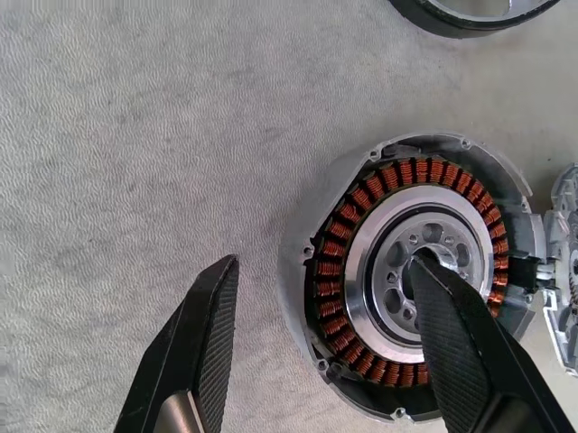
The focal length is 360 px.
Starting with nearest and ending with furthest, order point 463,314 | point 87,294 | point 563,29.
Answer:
point 463,314, point 87,294, point 563,29

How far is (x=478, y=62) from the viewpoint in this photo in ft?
0.475

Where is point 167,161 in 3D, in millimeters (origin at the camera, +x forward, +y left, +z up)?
(110, 36, 17)

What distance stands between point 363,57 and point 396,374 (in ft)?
0.364

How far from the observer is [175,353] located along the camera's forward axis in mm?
67

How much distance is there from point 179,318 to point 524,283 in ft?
0.410

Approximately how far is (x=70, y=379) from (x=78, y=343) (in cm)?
1.1

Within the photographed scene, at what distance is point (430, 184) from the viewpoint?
0.116 meters

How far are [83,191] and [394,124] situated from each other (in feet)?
0.353

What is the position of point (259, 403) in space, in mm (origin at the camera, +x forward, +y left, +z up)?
(120, 8, -64)

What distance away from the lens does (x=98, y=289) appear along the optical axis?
0.105m

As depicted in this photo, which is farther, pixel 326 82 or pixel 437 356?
pixel 326 82

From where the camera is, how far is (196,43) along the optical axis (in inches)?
4.42

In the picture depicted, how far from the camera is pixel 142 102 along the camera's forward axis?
108 millimetres

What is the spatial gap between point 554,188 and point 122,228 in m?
0.161

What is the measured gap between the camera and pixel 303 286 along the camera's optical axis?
0.107 meters

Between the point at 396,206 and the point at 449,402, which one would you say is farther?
the point at 396,206

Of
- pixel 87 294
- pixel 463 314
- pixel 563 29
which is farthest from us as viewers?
pixel 563 29

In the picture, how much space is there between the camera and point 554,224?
0.421ft

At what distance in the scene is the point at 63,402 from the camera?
0.103 metres

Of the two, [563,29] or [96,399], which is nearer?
[96,399]

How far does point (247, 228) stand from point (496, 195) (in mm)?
95

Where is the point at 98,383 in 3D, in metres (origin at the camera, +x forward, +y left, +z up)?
(0.105, 0.055, -0.051)
